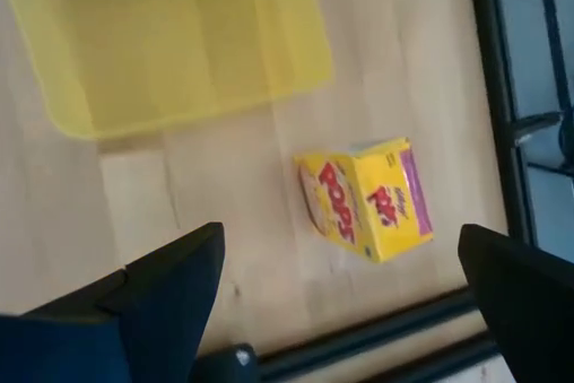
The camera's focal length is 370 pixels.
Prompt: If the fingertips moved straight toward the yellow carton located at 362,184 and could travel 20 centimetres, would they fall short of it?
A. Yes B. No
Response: B. No

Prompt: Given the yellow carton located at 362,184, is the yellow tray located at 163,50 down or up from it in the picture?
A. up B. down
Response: A. up

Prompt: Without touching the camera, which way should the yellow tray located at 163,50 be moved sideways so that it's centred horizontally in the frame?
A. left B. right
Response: B. right

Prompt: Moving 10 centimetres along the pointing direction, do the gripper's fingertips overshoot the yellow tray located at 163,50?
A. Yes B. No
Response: B. No

